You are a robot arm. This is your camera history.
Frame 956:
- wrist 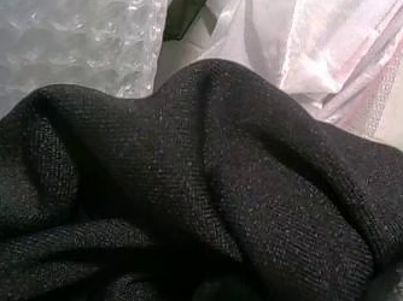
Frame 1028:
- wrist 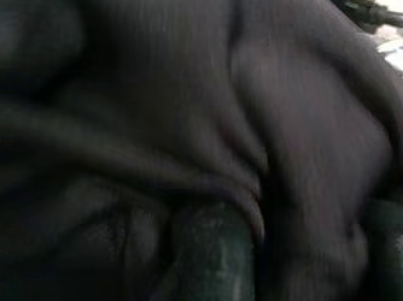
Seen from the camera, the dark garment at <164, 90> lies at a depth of 7.9 centimeters.
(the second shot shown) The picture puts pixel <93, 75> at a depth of 8.5 centimeters.
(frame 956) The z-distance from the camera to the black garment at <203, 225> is 6.7 centimeters.
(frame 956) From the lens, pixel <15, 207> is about 7.9 centimeters away.
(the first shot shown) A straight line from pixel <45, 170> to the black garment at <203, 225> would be 2.8 centimeters long.
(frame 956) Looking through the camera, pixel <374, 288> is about 6.0 centimeters away.
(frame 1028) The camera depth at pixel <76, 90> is 8.6 centimeters.
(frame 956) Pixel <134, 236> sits 7.6 centimeters from the camera.
